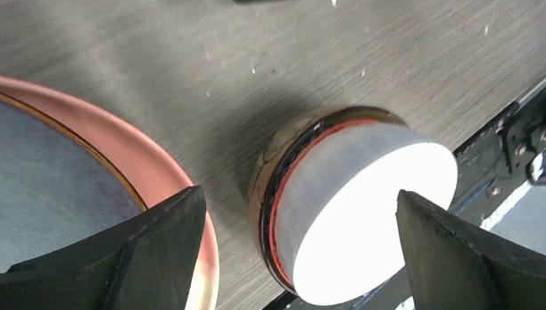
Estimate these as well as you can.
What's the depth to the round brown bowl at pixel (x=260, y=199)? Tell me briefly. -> Roughly 215 millimetres.
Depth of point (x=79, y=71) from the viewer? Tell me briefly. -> Approximately 214 millimetres.
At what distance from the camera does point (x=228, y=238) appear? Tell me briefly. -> Its depth is about 284 millimetres.
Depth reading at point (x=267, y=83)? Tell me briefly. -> I'd estimate 266 millimetres.
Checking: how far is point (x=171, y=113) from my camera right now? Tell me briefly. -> Approximately 242 millimetres.
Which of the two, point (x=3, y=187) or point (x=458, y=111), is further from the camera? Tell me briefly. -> Point (x=458, y=111) is further away.
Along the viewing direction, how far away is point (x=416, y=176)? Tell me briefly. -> 203 millimetres or so.
